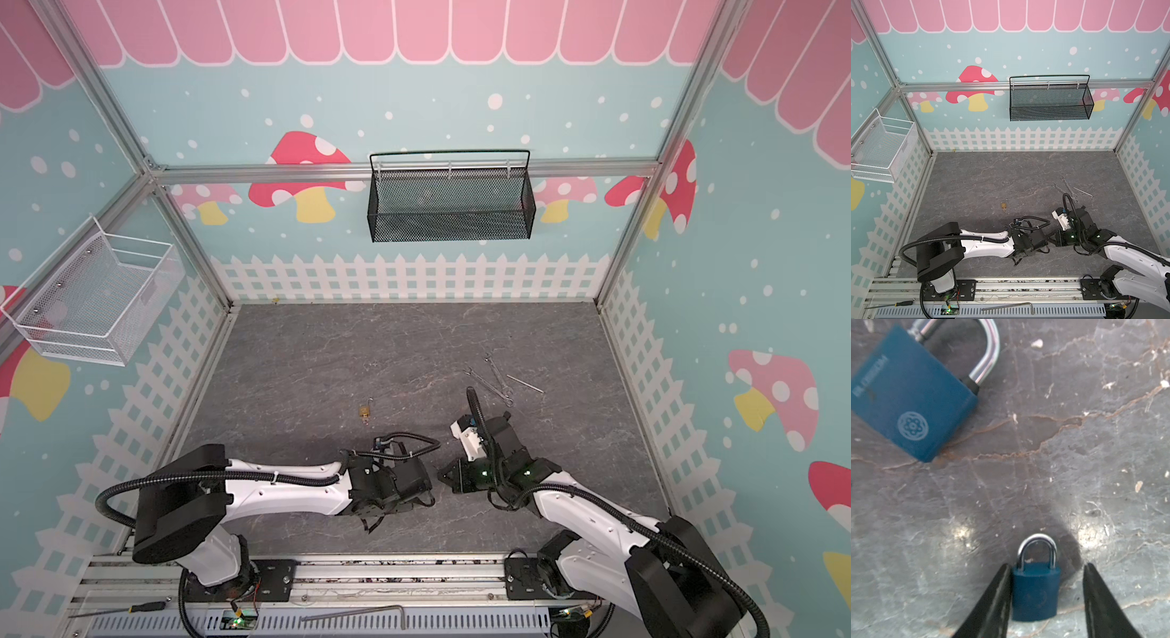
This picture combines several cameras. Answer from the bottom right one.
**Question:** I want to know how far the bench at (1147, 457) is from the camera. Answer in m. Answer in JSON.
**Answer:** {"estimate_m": 0.088}

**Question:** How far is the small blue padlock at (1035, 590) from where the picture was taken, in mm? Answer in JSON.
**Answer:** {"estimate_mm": 88}

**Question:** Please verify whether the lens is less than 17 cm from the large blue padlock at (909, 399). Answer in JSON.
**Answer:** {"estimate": true}

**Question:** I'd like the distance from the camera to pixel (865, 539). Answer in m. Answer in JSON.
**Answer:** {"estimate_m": 0.101}

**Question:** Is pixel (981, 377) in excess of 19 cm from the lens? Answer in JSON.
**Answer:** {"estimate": false}

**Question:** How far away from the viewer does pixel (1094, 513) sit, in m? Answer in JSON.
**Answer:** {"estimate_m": 0.094}

